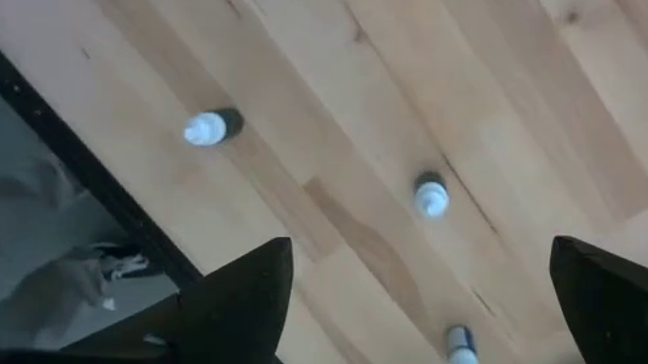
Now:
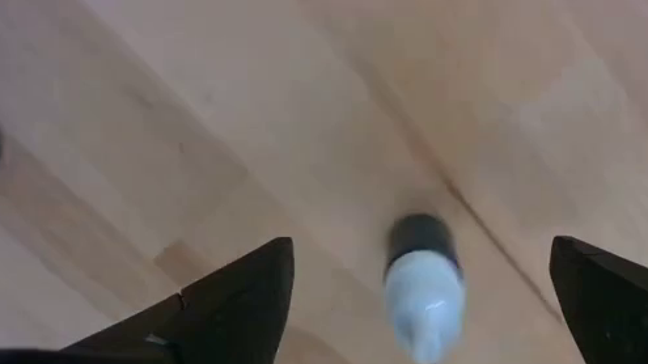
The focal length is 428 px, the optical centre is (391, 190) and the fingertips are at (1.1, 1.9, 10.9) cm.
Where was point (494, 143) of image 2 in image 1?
[466, 140]
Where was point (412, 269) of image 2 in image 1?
[424, 195]
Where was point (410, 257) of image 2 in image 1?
[424, 189]
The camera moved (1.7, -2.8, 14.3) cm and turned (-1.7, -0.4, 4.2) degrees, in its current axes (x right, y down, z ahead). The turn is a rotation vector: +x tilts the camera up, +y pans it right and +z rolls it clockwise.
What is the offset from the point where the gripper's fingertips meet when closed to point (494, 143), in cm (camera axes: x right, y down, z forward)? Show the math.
In image 1: (466, 140)
Lens distortion: small, but the shift is too small to rely on once the turn is undone
Depth by eye: about 11.3 cm
Right of the camera = (x - centre x) * depth / focal length = (494 - 391) * 11.3 / 428 = 2.7 cm
Down from the camera = (y - centre y) * depth / focal length = (143 - 190) * 11.3 / 428 = -1.2 cm
From the fingertips = (right, down, depth) - fingertips = (2.7, -1.2, 11.3) - (1.1, 1.9, 10.9) = (1.6, -3.1, 0.4) cm
Between the fingers? no
